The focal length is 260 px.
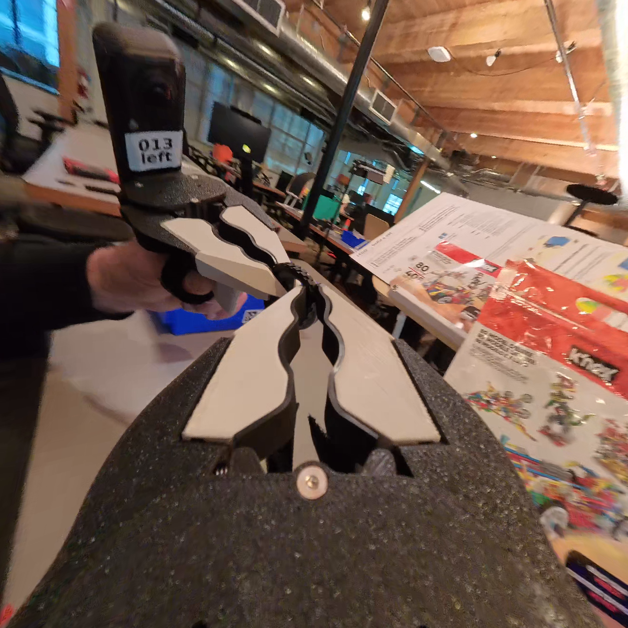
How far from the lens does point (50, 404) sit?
26.6 centimetres

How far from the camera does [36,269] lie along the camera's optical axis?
0.234 meters

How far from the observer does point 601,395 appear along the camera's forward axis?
0.961ft

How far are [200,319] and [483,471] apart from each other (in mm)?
427

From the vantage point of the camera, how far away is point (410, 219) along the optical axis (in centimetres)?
58.5

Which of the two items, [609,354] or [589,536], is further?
[609,354]

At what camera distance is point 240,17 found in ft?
11.972

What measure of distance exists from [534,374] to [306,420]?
0.932ft

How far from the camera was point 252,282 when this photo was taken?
0.158m

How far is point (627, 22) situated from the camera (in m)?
1.720

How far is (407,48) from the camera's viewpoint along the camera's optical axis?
12.481 feet

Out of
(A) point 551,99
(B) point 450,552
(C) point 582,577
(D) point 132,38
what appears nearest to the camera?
(B) point 450,552

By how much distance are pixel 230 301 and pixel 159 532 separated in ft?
0.505

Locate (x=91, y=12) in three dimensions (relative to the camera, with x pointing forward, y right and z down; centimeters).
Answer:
(402.7, -339.7, -460.2)

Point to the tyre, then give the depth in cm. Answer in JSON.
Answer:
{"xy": [297, 270], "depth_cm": 15.4}

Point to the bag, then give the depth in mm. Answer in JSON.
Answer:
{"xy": [543, 322], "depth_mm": 320}

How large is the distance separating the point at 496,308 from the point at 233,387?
36.3 centimetres

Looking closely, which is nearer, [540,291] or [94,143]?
[540,291]

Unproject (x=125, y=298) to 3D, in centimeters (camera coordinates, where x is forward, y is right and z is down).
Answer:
(24.8, -17.7, -1.5)

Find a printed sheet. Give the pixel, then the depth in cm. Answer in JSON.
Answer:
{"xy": [476, 231], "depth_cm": 50.7}
